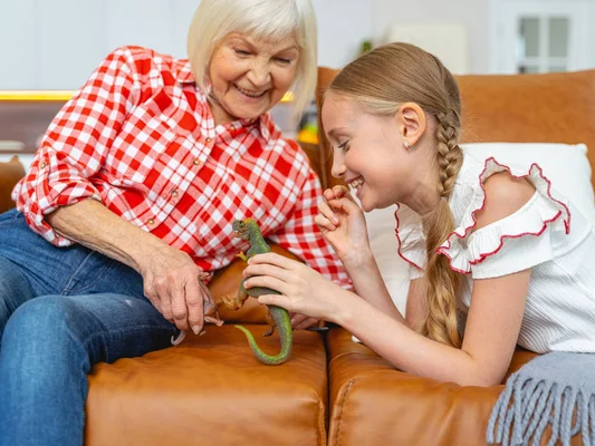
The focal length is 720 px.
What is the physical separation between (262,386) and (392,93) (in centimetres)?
50

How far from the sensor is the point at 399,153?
115 centimetres

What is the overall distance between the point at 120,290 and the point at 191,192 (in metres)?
0.24

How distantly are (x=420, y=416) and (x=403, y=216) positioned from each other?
1.64 feet

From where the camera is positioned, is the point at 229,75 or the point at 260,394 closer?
the point at 260,394

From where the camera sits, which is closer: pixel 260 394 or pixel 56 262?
pixel 260 394

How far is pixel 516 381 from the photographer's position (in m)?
0.97

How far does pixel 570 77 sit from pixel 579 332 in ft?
2.86

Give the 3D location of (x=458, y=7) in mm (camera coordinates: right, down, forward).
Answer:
(1306, -1755, 5882)

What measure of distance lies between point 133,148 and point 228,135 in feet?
0.65

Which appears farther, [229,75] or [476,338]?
[229,75]

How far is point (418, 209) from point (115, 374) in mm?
568

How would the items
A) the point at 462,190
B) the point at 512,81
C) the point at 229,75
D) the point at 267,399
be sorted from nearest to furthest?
the point at 267,399 → the point at 462,190 → the point at 229,75 → the point at 512,81

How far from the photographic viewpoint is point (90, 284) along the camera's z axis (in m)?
1.32

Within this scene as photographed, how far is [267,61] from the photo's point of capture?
4.77ft

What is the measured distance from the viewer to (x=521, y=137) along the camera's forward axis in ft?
5.61

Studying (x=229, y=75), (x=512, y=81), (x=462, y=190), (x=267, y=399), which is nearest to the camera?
(x=267, y=399)

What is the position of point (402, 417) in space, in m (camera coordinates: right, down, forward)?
(0.14, 0.25, 0.94)

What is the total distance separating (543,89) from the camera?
1.76 m

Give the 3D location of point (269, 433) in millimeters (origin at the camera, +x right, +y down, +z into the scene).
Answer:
(-37, 276, 952)

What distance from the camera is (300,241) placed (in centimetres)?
155

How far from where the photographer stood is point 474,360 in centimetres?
104

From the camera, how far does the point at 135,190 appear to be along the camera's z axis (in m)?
1.41
